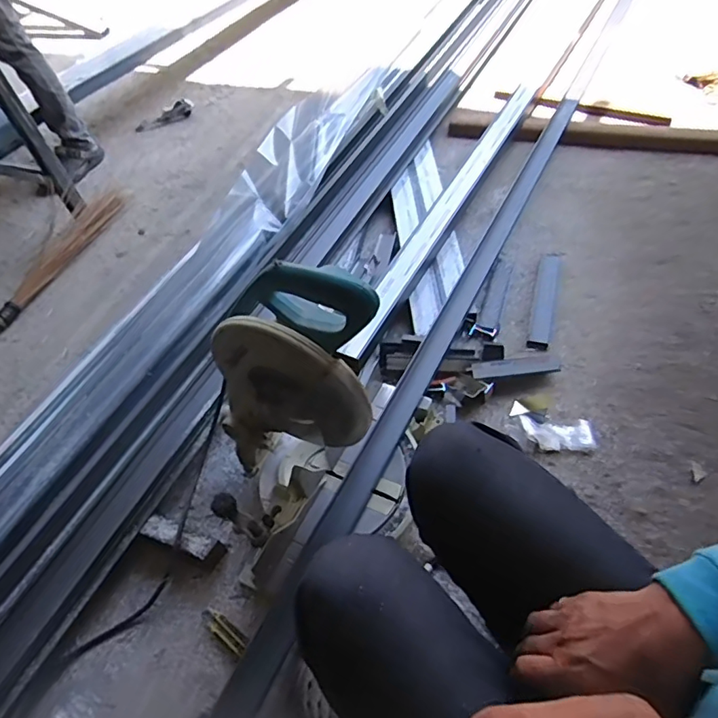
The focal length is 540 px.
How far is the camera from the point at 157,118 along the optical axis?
7.004ft

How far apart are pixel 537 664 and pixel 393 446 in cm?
58.9

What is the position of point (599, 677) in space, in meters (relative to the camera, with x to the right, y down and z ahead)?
(0.184, 0.243, 0.409)

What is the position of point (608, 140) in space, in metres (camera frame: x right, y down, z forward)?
(0.770, -0.674, 1.655)

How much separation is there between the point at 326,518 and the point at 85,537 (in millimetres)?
461

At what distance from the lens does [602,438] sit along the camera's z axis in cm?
105.4

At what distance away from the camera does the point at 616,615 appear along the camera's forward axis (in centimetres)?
41.9

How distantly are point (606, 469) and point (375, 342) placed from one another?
541 mm

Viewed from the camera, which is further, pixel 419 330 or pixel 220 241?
pixel 220 241

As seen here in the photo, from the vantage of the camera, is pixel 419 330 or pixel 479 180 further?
pixel 479 180

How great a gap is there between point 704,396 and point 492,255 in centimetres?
60.1

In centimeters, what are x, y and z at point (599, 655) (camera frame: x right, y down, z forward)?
(18.4, 22.7, 40.9)

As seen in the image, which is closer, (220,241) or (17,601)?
(17,601)

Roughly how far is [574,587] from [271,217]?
47.88 inches

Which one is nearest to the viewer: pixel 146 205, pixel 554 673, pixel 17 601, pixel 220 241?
pixel 554 673

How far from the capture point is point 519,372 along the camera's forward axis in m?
1.137

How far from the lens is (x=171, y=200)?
1.817 metres

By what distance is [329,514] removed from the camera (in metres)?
0.951

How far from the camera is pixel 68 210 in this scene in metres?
1.701

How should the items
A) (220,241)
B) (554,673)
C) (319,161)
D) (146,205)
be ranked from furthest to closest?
(146,205) → (319,161) → (220,241) → (554,673)

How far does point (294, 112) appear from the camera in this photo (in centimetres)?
164.4

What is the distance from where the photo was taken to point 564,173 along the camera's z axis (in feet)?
5.230

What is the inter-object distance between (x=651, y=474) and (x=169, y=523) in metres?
0.911
